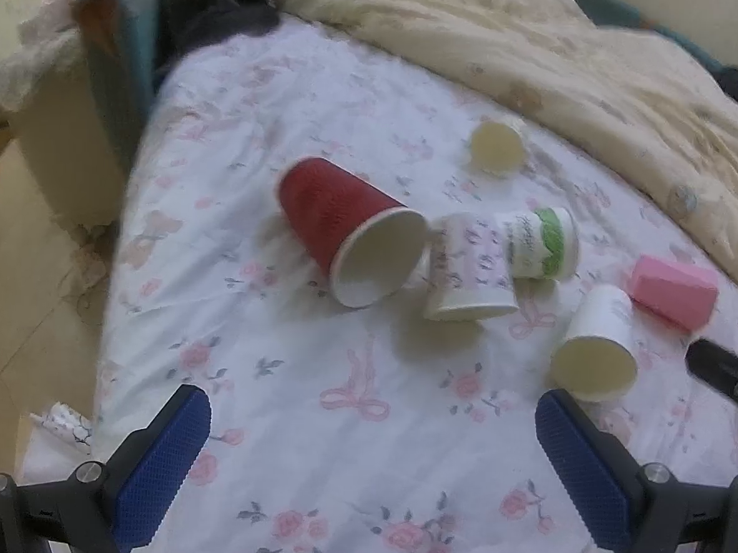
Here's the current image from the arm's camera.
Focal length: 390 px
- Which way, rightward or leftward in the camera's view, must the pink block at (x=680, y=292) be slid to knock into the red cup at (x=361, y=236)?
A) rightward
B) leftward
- B)
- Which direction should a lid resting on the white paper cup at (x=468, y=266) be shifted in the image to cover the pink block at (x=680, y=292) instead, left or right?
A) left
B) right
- B)
